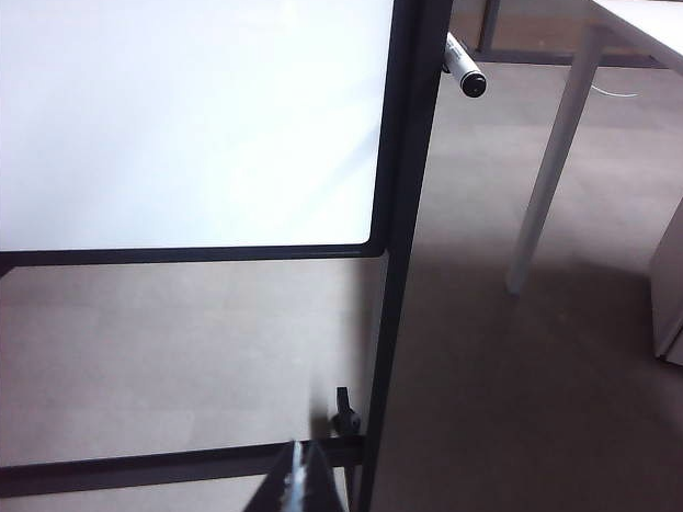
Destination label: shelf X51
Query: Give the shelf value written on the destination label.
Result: shelf X51
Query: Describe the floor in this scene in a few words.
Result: smooth grey indoor floor
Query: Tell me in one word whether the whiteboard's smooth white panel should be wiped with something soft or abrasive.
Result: soft
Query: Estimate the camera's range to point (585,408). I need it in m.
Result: about 1.20 metres
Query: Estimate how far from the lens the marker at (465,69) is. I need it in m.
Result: about 0.33 metres
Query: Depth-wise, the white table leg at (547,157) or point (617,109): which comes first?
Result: the white table leg at (547,157)
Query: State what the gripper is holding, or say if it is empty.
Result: nothing, it looks empty
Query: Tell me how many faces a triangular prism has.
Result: A triangular prism has five faces.
